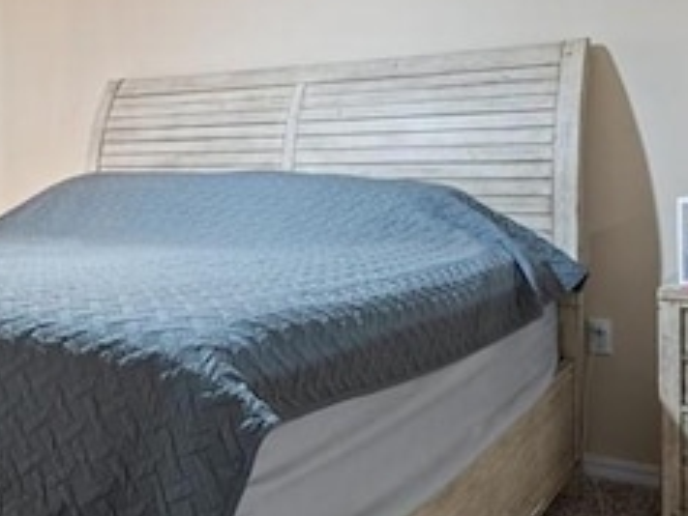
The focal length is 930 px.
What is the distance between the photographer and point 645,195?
3053 millimetres

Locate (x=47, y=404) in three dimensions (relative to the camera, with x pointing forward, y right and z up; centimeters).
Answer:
(116, -38, -19)

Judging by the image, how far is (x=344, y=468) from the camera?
4.61 feet

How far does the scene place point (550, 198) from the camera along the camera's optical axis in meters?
2.94

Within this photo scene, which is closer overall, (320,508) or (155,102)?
(320,508)

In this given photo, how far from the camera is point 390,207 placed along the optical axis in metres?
2.70

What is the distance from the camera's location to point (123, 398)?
1110 millimetres

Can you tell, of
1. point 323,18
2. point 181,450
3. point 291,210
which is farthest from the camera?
point 323,18

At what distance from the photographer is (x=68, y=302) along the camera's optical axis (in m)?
1.38

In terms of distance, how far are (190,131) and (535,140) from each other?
1277 millimetres

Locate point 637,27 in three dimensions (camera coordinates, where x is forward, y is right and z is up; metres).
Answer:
(3.03, 0.86, 0.71)

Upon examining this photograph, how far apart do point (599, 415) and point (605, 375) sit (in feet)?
0.42

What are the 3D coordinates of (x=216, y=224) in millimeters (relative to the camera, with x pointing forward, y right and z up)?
(2802, -395, 102)

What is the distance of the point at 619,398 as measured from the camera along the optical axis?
312cm

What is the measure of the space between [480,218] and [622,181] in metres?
0.59

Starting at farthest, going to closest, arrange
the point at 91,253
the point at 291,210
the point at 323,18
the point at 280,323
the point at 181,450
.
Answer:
the point at 323,18
the point at 291,210
the point at 91,253
the point at 280,323
the point at 181,450

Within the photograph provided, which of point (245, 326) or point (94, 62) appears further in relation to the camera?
point (94, 62)

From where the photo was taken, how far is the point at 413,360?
1.64 metres

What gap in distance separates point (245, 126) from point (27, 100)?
1.36 metres

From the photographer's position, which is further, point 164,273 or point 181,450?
point 164,273

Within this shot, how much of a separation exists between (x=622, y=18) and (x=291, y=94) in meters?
1.08

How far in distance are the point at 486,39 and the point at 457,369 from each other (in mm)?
1643

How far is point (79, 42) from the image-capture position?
399 centimetres
